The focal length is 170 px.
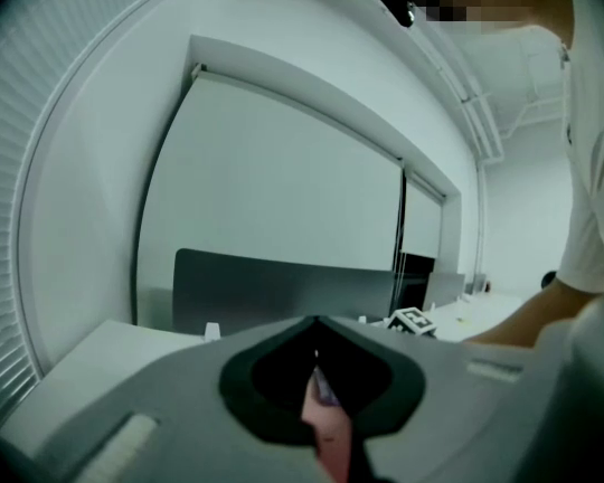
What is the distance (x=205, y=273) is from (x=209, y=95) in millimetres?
689

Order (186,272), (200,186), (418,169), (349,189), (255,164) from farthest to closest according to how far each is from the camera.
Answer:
1. (418,169)
2. (349,189)
3. (255,164)
4. (200,186)
5. (186,272)

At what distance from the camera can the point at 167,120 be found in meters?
0.46

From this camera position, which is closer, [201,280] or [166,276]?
[201,280]

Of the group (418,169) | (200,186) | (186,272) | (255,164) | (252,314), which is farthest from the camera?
(418,169)

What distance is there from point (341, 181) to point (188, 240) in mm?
706

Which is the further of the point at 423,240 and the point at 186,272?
the point at 423,240

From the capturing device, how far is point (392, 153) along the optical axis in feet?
3.19

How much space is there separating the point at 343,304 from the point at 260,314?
1.017ft

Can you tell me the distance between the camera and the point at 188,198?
0.52 metres

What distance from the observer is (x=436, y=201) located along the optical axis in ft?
4.36

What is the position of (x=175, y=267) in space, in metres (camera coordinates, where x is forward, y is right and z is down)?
(0.373, -0.323, 0.069)

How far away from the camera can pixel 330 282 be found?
57.1 cm

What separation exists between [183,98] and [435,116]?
191.3 centimetres

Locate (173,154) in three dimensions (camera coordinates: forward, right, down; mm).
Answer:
(480, -460, -305)

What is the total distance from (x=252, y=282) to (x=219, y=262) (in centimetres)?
10.5

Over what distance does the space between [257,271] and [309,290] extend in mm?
181

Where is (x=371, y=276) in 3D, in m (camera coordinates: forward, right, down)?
(0.655, 0.286, 0.146)

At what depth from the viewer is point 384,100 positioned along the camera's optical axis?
74.1cm

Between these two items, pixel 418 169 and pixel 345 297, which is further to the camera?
pixel 418 169

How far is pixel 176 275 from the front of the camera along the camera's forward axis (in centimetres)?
37.4

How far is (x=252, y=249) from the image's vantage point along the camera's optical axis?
62.7 cm

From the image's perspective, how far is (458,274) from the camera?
1.07 meters
